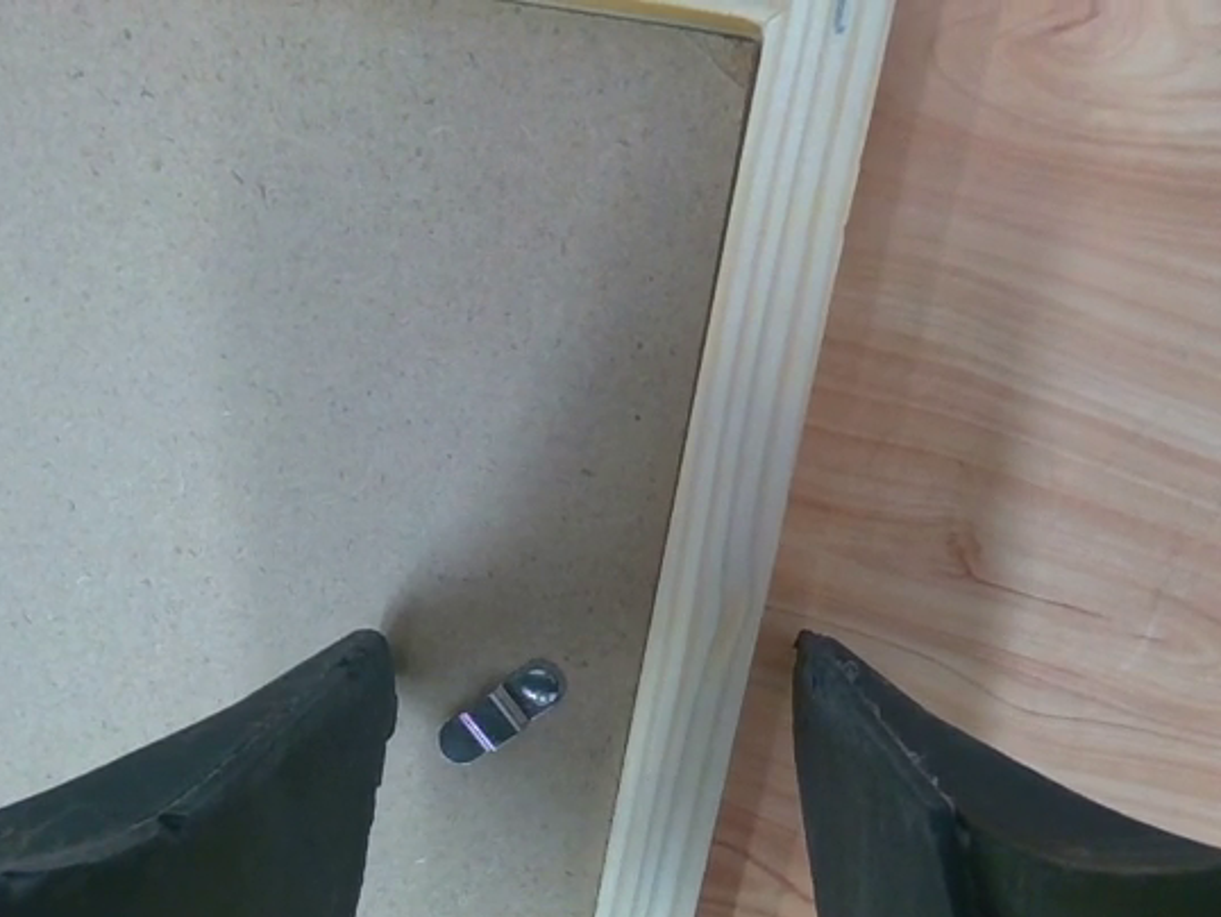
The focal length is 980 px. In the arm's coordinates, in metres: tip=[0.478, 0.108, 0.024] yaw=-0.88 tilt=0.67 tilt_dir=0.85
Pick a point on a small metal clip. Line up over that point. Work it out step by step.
Small metal clip: at (514, 704)
Spot straight below the gripper: (583, 654)
Gap right in the image ≈ -0.011 m
Gap up in the image ≈ -0.009 m
Image right, in the arm's axes = (cos(yaw), sin(yaw)) = (cos(-0.88), sin(-0.88)) = (0.637, -0.771)
Image up, in the arm's axes = (-sin(yaw), cos(yaw)) = (0.771, 0.637)
Move = gap right * image right + gap up * image up = -0.011 * (0.637, -0.771) + (-0.009) * (0.771, 0.637) = (-0.014, 0.003) m
Goal = tip + move = (0.478, 0.108) + (-0.014, 0.003) = (0.464, 0.111) m
Distance to move = sqrt((-0.014)^2 + 0.003^2) = 0.014 m
Lined up before moving (within 0.02 m)? 0.014 < 0.02, so yes
